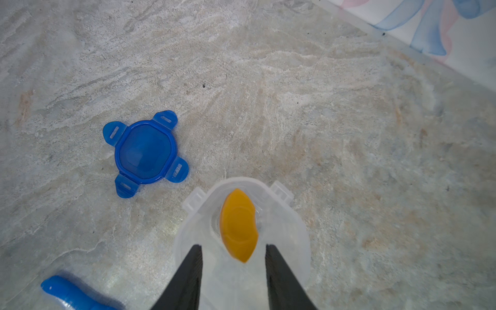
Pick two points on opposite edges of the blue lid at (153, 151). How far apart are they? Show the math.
Real span ≈ 8.6 cm
Opposite edges: (115, 160), (176, 146)
Span in the image = √((176 − 115)² + (160 − 146)²) = 63 px
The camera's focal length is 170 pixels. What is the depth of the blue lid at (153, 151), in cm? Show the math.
Depth = focal length × real span / span in the image = 170 × 8.6 / 63 = 23.2 cm
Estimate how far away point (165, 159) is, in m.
0.248
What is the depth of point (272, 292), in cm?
8.3
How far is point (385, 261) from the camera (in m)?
0.242
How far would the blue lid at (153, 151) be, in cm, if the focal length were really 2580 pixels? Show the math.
Depth = focal length × real span / span in the image = 2580 × 8.6 / 63 = 352.2 cm
